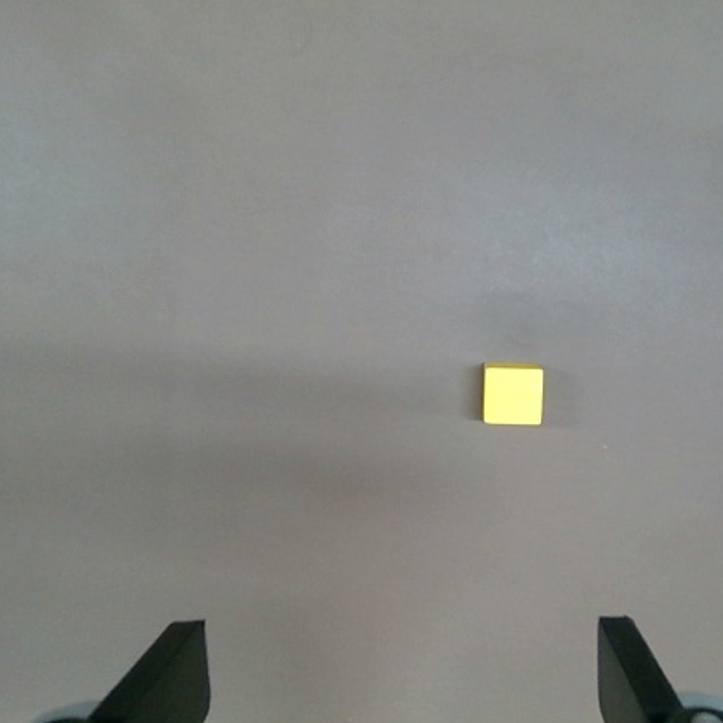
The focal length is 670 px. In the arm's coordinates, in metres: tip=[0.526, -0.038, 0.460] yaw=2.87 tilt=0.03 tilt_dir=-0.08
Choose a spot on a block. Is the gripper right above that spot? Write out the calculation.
Block: pixel (514, 395)
Going straight down, the gripper lands at: (446, 392)
Gap right in the image ≈ 0.060 m
Gap up in the image ≈ 0.002 m
Image right, in the arm's axes = (cos(yaw), sin(yaw)) = (cos(2.87), sin(2.87)) = (-0.963, 0.268)
Image up, in the arm's axes = (-sin(yaw), cos(yaw)) = (-0.268, -0.963)
Move = gap right · image right + gap up · image up = 0.060 · (-0.963, 0.268) + 0.002 · (-0.268, -0.963) = (-0.058, 0.014) m
Goal = tip + move = (0.526, -0.038) + (-0.058, 0.014) = (0.468, -0.024) m
Distance to move = √((-0.058)² + 0.014²) = 0.060 m
Lined up (within 0.02 m)? 0.060 ≥ 0.02, so no
